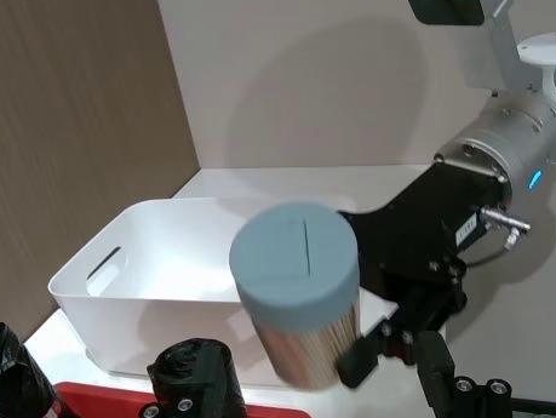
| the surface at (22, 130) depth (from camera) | 59.1 centimetres |
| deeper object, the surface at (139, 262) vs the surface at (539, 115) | the surface at (139, 262) |
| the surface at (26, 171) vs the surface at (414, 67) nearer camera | the surface at (26, 171) |
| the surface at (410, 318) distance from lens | 21.9 centimetres |
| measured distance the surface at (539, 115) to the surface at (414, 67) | 51.7 centimetres |
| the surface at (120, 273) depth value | 59.0 centimetres |
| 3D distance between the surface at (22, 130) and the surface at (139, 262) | 21.5 centimetres |
